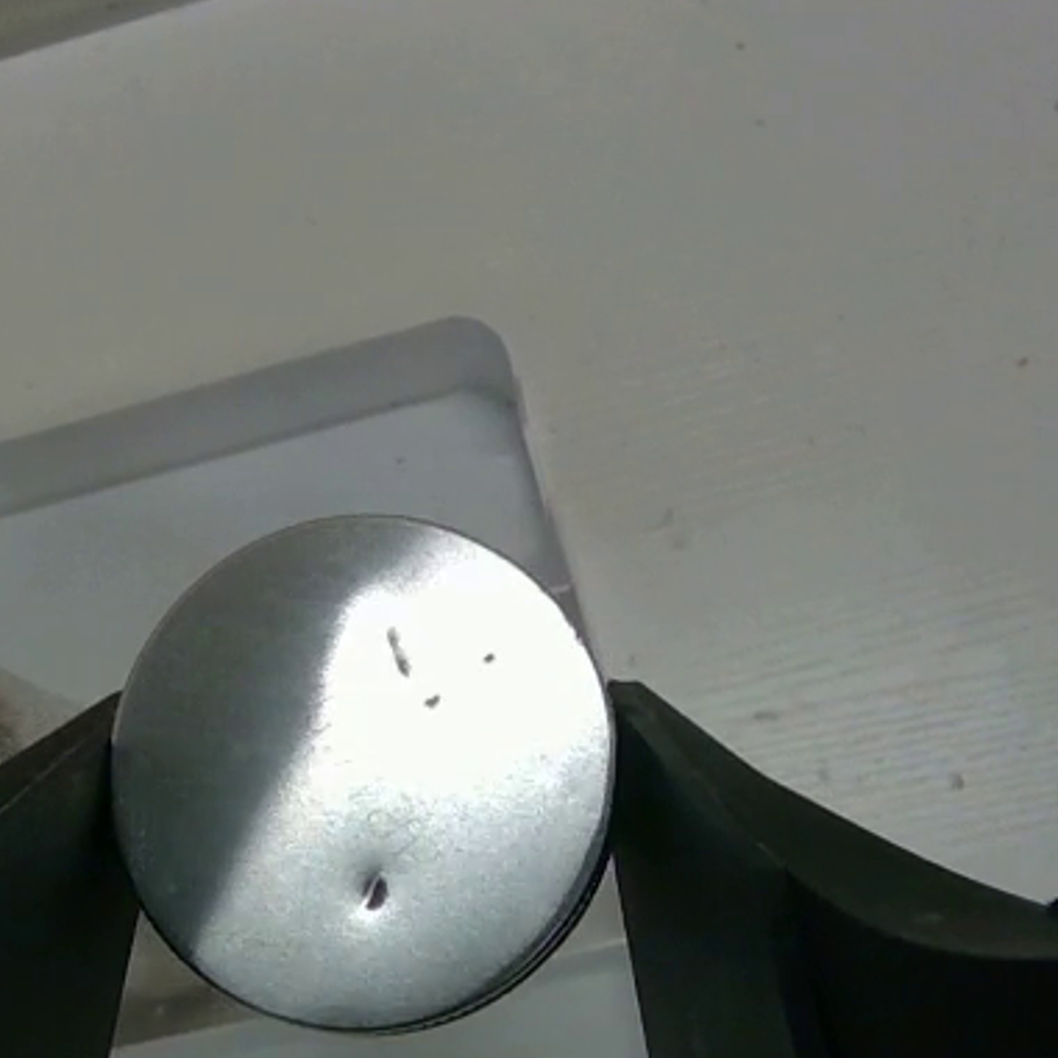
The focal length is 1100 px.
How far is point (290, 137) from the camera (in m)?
0.368
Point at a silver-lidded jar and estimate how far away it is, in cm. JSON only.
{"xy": [366, 714], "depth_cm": 11.6}
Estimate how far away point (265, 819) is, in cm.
11.3
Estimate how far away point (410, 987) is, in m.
0.108
